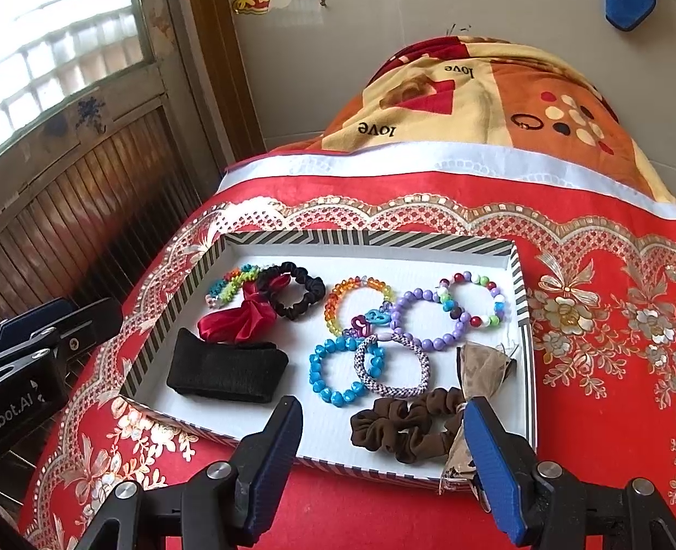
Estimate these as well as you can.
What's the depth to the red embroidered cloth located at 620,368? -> Roughly 202 millimetres.
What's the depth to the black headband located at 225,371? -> Roughly 247 millimetres.
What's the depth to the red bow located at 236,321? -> Roughly 287 millimetres.
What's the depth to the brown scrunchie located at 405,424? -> Roughly 194 millimetres.
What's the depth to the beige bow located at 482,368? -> Roughly 206 millimetres.
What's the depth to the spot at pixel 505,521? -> Roughly 55 millimetres.
